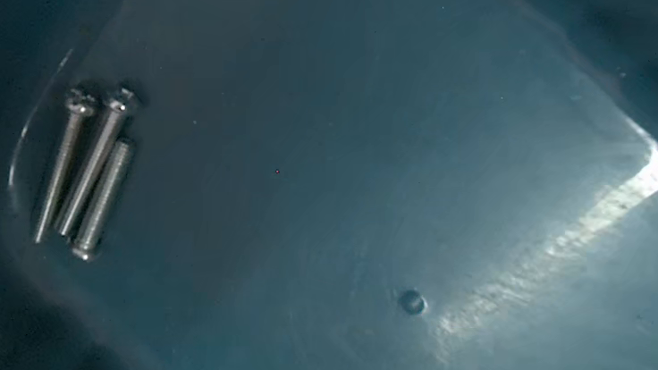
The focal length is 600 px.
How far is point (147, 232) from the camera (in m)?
0.160
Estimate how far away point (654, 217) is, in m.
0.134
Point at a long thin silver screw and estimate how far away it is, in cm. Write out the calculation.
Position in the image: (80, 105)
Endpoints: (54, 215), (83, 90)
Apparent span = √((83 − 54)² + (215 − 90)²) = 128 px
Physical span ≈ 3.5 cm
Depth = focal length × physical span ÷ apparent span = 600 × 3.5 ÷ 128 = 16.4 cm
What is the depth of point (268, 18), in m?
0.138
